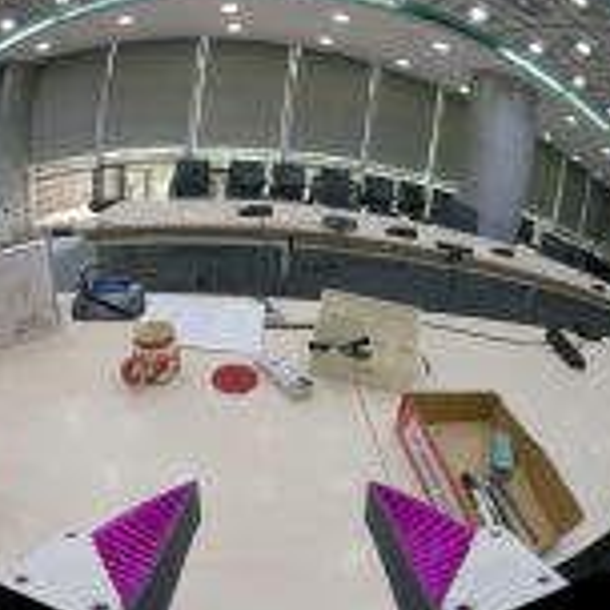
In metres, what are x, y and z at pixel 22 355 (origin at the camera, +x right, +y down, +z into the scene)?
(-0.644, 0.088, 0.599)

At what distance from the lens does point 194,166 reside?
14.865ft

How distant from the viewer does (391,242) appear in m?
2.000

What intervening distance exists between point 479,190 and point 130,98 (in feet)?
16.291

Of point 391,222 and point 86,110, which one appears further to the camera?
point 86,110

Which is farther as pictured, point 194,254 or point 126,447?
point 194,254

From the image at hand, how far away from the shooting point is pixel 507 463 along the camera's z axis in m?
0.465

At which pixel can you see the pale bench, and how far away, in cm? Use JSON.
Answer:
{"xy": [278, 471], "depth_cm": 46.5}

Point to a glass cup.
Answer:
[154,355]

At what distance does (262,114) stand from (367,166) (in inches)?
76.89

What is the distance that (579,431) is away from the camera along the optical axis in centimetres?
61.4

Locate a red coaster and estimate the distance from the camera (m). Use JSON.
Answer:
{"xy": [234, 379], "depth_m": 0.643}

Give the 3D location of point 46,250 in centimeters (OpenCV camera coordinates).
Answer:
(-56.6, -14.4, 61.5)

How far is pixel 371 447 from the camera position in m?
0.531

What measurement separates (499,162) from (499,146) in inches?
8.84

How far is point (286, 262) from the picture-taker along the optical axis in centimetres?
225.2

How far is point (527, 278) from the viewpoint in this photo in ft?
7.178

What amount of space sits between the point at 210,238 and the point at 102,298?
1.156 meters

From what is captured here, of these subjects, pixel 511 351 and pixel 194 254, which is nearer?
pixel 511 351

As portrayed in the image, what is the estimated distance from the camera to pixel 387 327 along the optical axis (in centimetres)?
72.8
